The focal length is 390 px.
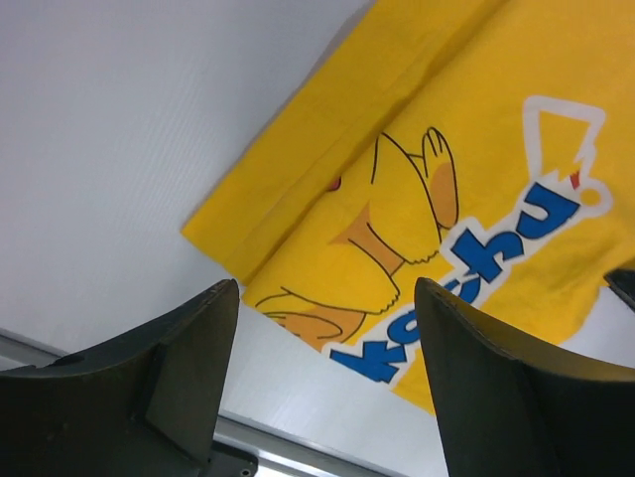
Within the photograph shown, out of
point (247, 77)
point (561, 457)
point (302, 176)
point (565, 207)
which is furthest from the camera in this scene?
point (565, 207)

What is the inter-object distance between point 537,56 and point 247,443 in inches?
16.43

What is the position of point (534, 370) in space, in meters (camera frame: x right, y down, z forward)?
(0.035, 0.022, 0.064)

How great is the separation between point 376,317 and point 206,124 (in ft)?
0.68

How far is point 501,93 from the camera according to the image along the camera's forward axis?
0.926 ft

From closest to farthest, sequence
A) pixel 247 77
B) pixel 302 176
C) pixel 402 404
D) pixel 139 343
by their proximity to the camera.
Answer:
pixel 139 343 < pixel 247 77 < pixel 302 176 < pixel 402 404

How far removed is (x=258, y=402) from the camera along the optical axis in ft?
1.20

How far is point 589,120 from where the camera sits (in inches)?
11.52

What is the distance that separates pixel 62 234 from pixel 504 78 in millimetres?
353

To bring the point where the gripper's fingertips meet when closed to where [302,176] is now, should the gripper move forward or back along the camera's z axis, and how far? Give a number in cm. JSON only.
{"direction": "forward", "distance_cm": 14.4}

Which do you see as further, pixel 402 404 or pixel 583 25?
pixel 402 404

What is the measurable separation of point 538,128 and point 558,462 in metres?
0.29

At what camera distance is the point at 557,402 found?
2.23 inches

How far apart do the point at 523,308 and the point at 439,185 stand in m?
0.14

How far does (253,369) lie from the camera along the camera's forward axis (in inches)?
13.87

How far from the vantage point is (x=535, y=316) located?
348mm

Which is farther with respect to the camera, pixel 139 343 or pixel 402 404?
pixel 402 404

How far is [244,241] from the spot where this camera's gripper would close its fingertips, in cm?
17.2

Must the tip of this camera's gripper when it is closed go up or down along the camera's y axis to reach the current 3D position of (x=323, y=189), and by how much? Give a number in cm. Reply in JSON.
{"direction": "up", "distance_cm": 5.7}

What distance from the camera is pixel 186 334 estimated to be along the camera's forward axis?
0.10 meters

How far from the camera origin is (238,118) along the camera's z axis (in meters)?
0.28

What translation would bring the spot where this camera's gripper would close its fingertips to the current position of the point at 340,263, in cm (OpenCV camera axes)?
(1.4, 0.1, 17.0)

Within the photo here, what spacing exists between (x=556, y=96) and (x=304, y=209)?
206mm

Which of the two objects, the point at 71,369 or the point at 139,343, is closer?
the point at 71,369

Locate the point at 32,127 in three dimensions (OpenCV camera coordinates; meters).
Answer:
(-0.205, -0.079, 0.270)

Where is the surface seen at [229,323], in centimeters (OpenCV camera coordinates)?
(-3.3, 3.0, 13.9)

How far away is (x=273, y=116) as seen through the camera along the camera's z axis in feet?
0.91
